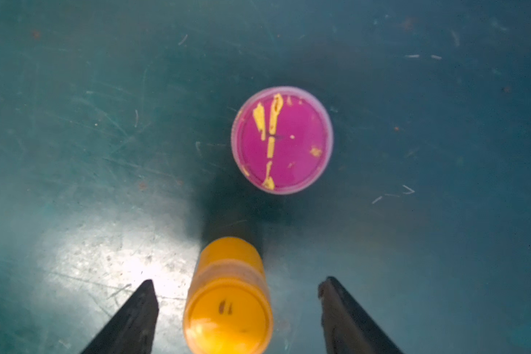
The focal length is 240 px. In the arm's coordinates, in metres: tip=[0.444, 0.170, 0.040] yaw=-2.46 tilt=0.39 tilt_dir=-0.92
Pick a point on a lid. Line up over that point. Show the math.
Lid: at (282, 127)
Spot straight below the gripper: (235, 297)
Offset right in the picture ≈ 0.016 m
Offset up in the picture ≈ 0.061 m
Picture right, in the arm's axes = (cos(yaw), sin(yaw)) = (cos(-2.46), sin(-2.46)) = (-0.777, -0.630)
Picture up, in the arm's axes = (-sin(yaw), cos(yaw)) = (0.630, -0.777)
Move = offset right × picture right + offset up × picture up = 0.016 × (-0.777, -0.630) + 0.061 × (0.630, -0.777) = (0.026, -0.057) m
New position = tip + move = (0.444, 0.170) + (0.026, -0.057) = (0.470, 0.113) m
Distance to move = √(0.026² + (-0.057)²) = 0.063 m
Already lined up (within 0.02 m)? 0.063 ≥ 0.02, so no
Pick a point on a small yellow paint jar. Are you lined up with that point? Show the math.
Small yellow paint jar: at (227, 318)
Spot straight below the gripper: (235, 297)
Offset right in the picture ≈ -0.002 m
Offset up in the picture ≈ -0.001 m
Picture right, in the arm's axes = (cos(yaw), sin(yaw)) = (cos(-2.46), sin(-2.46)) = (-0.777, -0.630)
Picture up, in the arm's axes = (-sin(yaw), cos(yaw)) = (0.630, -0.777)
Move = offset right × picture right + offset up × picture up = -0.002 × (-0.777, -0.630) + (-0.001) × (0.630, -0.777) = (0.001, 0.002) m
New position = tip + move = (0.444, 0.170) + (0.001, 0.002) = (0.445, 0.172) m
Distance to move = √(0.001² + 0.002²) = 0.002 m
Lined up (within 0.02 m)? 0.002 < 0.02, so yes
